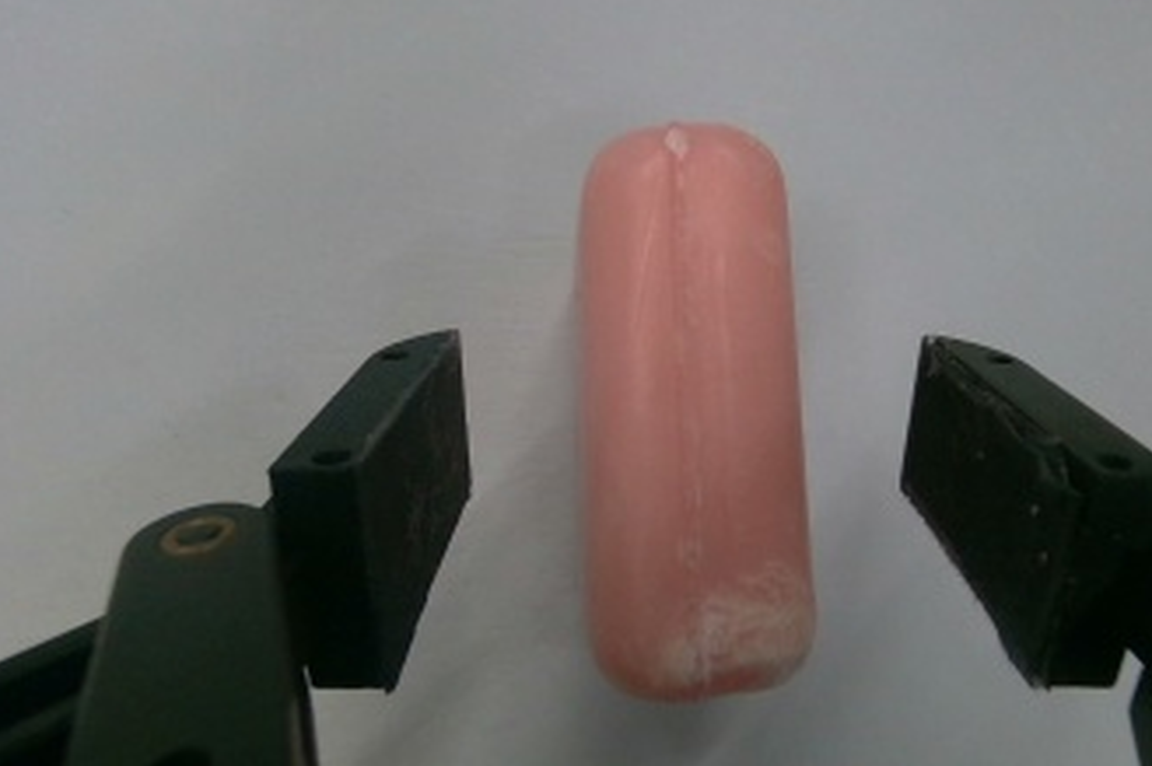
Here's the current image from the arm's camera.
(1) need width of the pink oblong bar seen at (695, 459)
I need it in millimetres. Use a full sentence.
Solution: The true width of the pink oblong bar seen at (695, 459) is 29 millimetres.
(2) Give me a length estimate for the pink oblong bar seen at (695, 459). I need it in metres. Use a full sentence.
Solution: At its longest, the pink oblong bar seen at (695, 459) measures roughly 0.075 metres.
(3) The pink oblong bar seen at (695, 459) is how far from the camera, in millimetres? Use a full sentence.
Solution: The z-distance from the camera to the pink oblong bar seen at (695, 459) is 95 millimetres.
